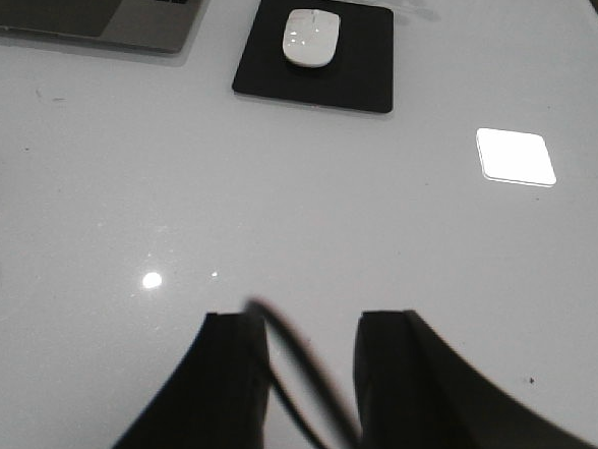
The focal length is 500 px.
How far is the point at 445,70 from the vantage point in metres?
0.559

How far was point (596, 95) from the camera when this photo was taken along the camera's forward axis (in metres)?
0.553

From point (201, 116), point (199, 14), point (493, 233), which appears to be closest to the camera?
point (493, 233)

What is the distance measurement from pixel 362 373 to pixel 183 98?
1.439 feet

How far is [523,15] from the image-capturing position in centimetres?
65.2

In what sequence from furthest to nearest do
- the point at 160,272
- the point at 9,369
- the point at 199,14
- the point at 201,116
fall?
the point at 199,14
the point at 201,116
the point at 160,272
the point at 9,369

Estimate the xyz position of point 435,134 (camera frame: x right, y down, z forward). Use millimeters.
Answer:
(134, -88, 489)

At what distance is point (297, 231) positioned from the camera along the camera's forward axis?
15.78 inches

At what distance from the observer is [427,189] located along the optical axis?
1.450ft

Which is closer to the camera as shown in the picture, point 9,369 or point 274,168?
point 9,369

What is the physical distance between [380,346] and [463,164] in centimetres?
39.9

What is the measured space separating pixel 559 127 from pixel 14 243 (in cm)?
50.7

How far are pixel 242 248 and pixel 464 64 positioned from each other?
35.8cm

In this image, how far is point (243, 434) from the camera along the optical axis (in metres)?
0.075

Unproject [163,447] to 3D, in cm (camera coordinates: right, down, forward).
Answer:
(-1.9, 3.1, 7.1)

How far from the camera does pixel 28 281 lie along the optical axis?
35.4 cm

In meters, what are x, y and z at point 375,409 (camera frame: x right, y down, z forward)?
(0.013, 0.031, 0.086)

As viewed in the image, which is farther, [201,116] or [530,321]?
[201,116]

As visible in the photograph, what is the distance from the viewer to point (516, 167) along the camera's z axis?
1.540 ft

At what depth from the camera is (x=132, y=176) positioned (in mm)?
423

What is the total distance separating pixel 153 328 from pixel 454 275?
22.5 cm

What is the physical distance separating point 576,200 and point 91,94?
18.11 inches

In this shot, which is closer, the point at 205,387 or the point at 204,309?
the point at 205,387
